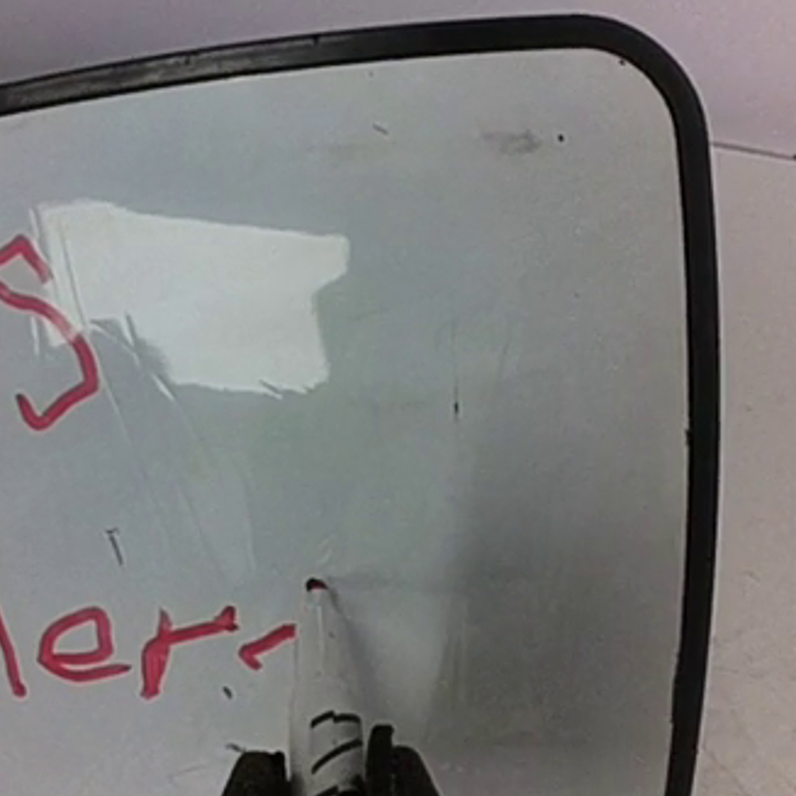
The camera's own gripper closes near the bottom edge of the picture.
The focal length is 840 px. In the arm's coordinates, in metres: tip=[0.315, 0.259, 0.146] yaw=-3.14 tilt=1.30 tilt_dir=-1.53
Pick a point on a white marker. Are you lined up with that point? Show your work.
White marker: pixel (334, 714)
Spot straight below the gripper: below the picture
Gap right in the picture ≈ 0.000 m
Gap up in the picture ≈ 0.008 m
Picture right, in the arm's axes = (cos(yaw), sin(yaw)) = (cos(-3.14), sin(-3.14)) = (-1.000, -0.002)
Picture up, in the arm's axes = (-sin(yaw), cos(yaw)) = (0.002, -1.000)
Move = gap right · picture right + gap up · picture up = 0.000 · (-1.000, -0.002) + 0.008 · (0.002, -1.000) = (0.000, -0.008) m
Goal = tip + move = (0.315, 0.259) + (0.000, -0.008) = (0.315, 0.251) m
Distance to move = √(0.000² + (-0.008)²) = 0.008 m
Lined up (within 0.02 m)? 0.008 < 0.02, so yes
